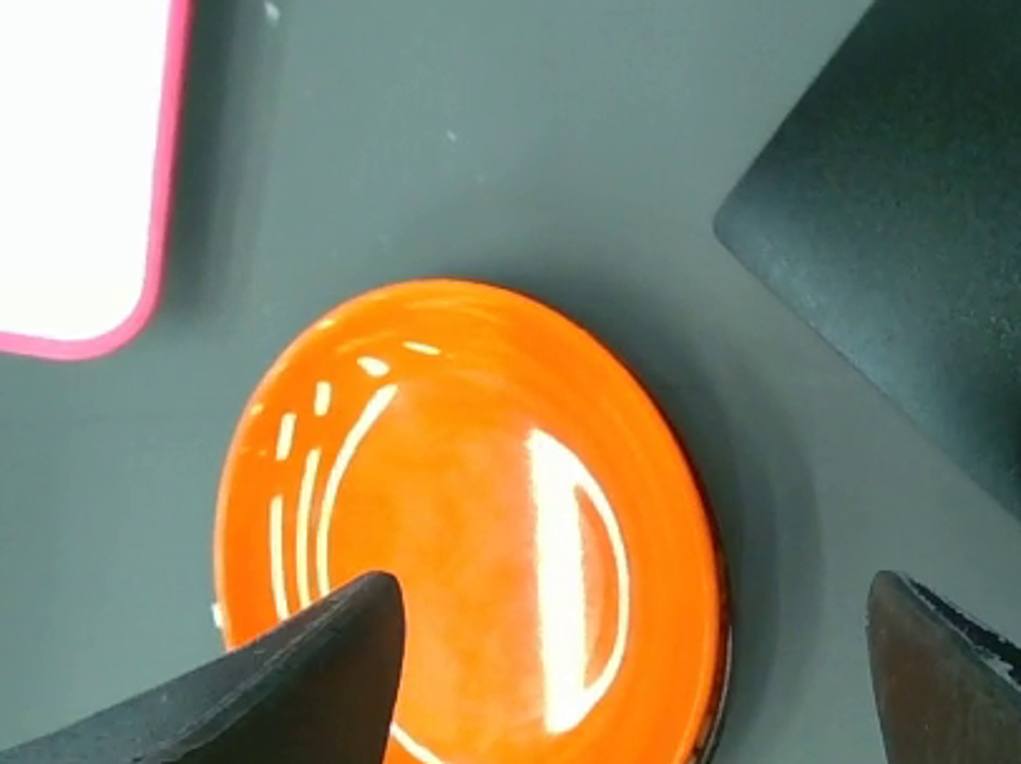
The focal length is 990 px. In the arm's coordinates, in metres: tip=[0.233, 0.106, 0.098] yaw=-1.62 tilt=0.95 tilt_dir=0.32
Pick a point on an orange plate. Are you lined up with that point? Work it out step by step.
Orange plate: at (453, 438)
Where the gripper would land if lowered vertically: (808, 541)
Gap right in the image: about -0.091 m
Gap up in the image: about 0.024 m
Image right, in the arm's axes = (cos(yaw), sin(yaw)) = (cos(-1.62), sin(-1.62)) = (-0.049, -0.999)
Image up, in the arm's axes = (-sin(yaw), cos(yaw)) = (0.999, -0.049)
Move = gap right * image right + gap up * image up = -0.091 * (-0.049, -0.999) + 0.024 * (0.999, -0.049) = (0.028, 0.090) m
Goal = tip + move = (0.233, 0.106) + (0.028, 0.090) = (0.261, 0.196) m
Distance to move = sqrt(0.028^2 + 0.090^2) = 0.094 m
Lined up (within 0.02 m)? 0.094 >= 0.02, so no
